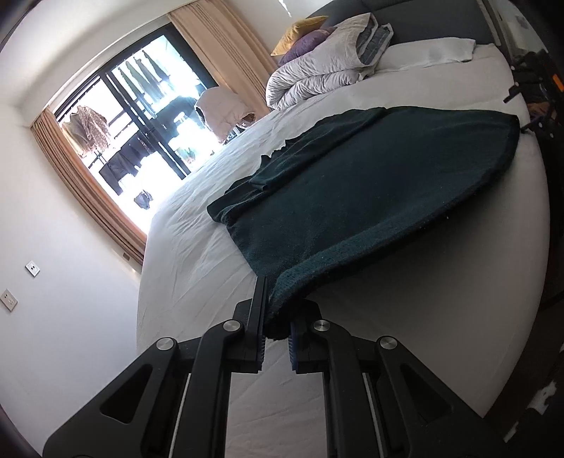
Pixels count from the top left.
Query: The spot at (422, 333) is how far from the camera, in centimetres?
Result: I'd say 12.6 centimetres.
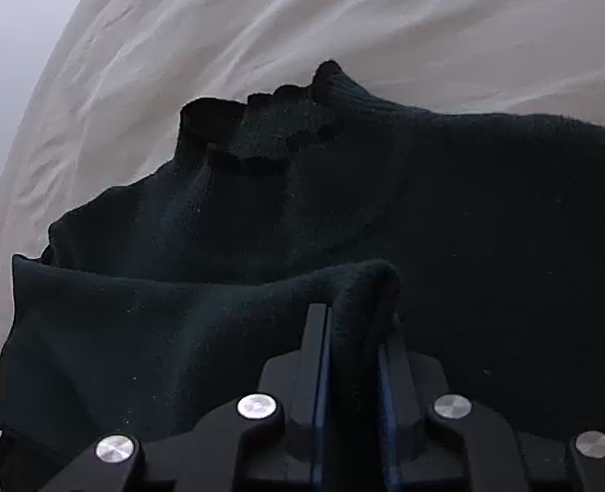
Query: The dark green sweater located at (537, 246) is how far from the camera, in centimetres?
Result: I'd say 11.0 centimetres.
